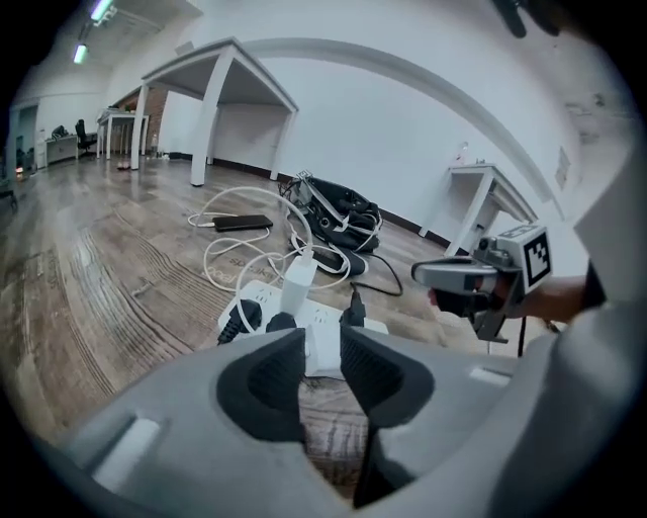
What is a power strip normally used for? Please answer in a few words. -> Powering several electrical devices
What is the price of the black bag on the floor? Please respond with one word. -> Unknown
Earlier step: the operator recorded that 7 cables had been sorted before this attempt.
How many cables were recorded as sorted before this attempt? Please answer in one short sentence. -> It was recorded that 7 cables had been sorted.
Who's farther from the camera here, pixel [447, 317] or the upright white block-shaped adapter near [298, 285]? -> Pixel [447, 317].
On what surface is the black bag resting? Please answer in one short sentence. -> The black bag is resting on a wood-patterned floor.
